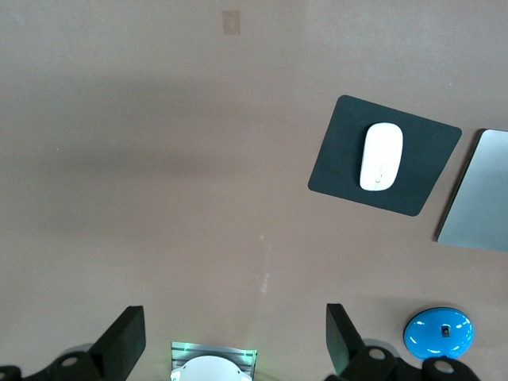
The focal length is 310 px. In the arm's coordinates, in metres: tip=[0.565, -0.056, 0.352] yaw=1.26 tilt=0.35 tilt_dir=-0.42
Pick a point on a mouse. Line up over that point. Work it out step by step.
Mouse: pixel (382, 156)
Spot straight below the gripper: (257, 137)
Error right in the picture ≈ 0.192 m
Error up in the picture ≈ -0.026 m
Picture right, in the arm's axes = (cos(yaw), sin(yaw)) = (cos(1.26), sin(1.26)) = (0.306, 0.952)
Picture up, in the arm's axes = (-sin(yaw), cos(yaw)) = (-0.952, 0.306)
Move = error right × picture right + error up × picture up = 0.192 × (0.306, 0.952) + (-0.026) × (-0.952, 0.306) = (0.084, 0.175) m
New position = tip + move = (0.565, -0.056) + (0.084, 0.175) = (0.649, 0.119) m
Distance to move = √(0.084² + 0.175²) = 0.194 m
Lined up before the move (within 0.02 m)? 0.194 ≥ 0.02, so no
